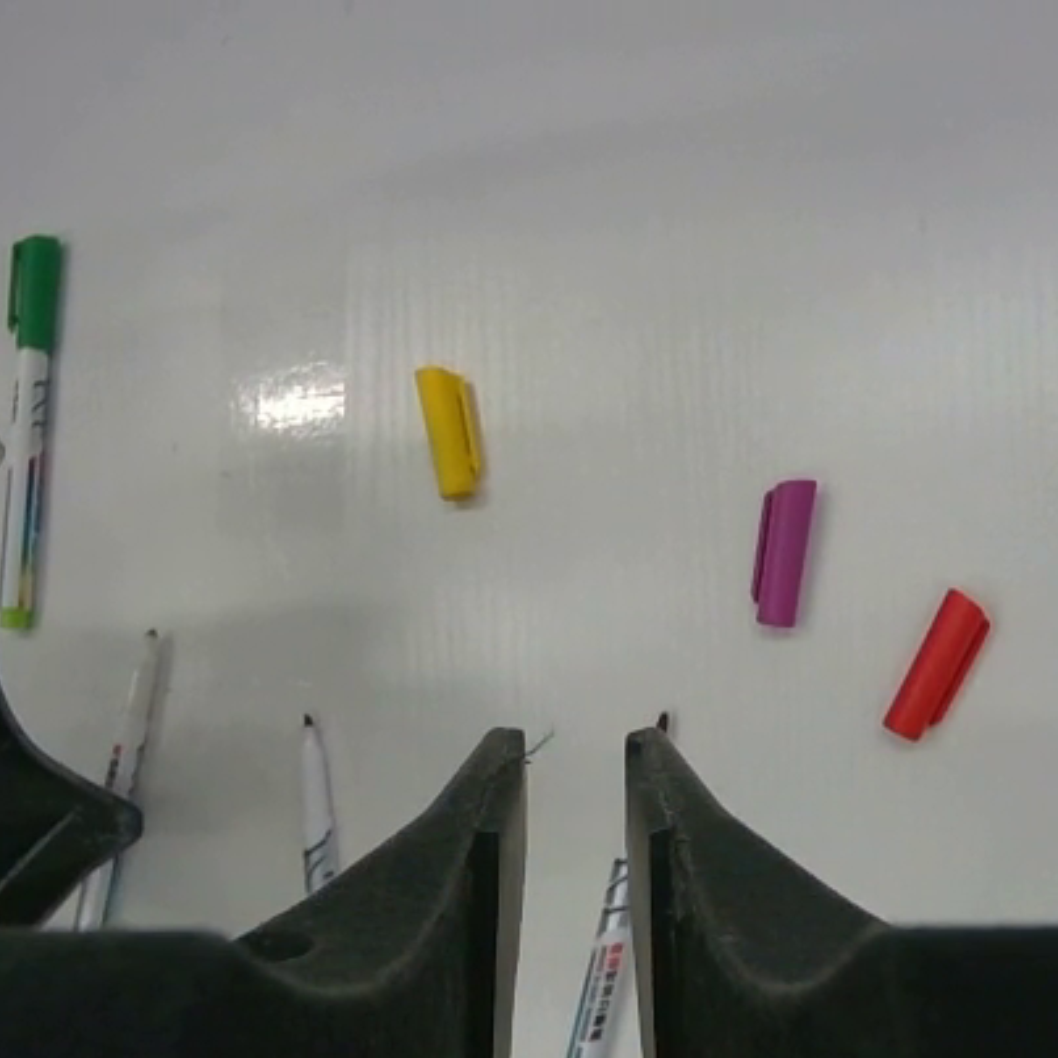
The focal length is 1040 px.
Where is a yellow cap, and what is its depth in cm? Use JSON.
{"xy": [444, 392], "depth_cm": 32.0}
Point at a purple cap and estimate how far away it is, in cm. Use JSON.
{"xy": [788, 502], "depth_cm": 28.9}
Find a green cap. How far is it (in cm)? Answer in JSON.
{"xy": [35, 258], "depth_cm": 36.4}
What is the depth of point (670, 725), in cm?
30.5
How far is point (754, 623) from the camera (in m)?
0.299
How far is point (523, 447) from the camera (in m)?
0.321
